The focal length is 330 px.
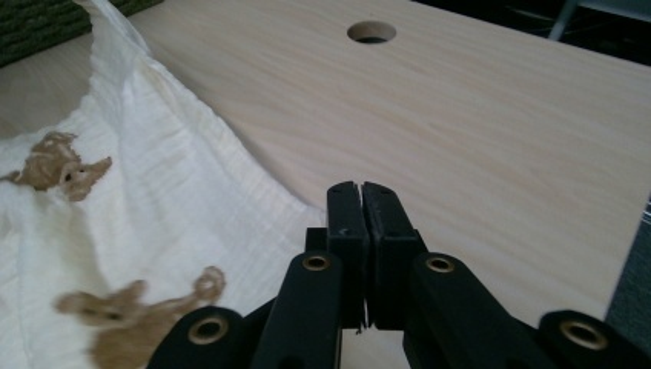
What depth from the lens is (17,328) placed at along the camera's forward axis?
168 mm

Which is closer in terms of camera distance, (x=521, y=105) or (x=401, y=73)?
(x=521, y=105)

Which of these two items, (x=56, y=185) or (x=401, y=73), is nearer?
(x=56, y=185)

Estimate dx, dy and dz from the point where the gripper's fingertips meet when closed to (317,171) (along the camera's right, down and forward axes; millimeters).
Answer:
(-14, -15, 111)

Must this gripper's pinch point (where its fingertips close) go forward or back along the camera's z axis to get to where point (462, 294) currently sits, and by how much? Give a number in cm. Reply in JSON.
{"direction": "back", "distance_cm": 5.3}

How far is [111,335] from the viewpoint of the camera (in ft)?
0.532

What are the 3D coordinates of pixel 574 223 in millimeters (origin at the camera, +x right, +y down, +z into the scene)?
(143, 22, 189)

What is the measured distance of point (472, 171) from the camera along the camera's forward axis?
216mm

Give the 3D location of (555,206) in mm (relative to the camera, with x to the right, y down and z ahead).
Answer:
(136, 13, 197)

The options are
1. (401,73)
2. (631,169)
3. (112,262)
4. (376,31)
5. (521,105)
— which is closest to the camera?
(112,262)

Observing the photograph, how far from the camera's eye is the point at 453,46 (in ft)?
1.017

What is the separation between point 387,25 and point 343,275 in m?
0.337

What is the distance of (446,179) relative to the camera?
21.4 cm

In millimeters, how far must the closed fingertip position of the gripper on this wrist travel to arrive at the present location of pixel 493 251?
112

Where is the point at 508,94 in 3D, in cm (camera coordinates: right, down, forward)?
(14.6, -7.1, 26.3)

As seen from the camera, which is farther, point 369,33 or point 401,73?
point 369,33

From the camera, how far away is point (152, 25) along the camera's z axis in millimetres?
370

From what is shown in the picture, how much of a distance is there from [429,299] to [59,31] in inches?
17.91

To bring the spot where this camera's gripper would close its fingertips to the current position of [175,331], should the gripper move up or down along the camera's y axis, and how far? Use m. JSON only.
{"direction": "down", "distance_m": 0.018}

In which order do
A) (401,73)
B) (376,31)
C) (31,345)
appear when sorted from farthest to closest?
(376,31) → (401,73) → (31,345)

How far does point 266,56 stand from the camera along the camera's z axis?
315 millimetres

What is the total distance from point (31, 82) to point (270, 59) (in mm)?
226

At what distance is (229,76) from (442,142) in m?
0.192

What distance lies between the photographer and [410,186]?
0.211 metres

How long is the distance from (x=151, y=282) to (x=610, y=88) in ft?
1.154

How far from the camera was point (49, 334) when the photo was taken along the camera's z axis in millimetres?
162

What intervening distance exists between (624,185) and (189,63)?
35.1cm
